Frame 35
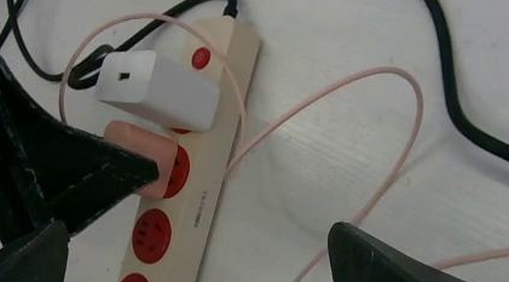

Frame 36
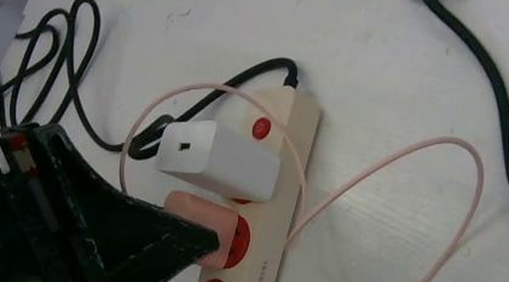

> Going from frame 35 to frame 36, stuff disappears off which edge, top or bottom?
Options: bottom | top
bottom
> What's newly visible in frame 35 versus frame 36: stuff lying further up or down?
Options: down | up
down
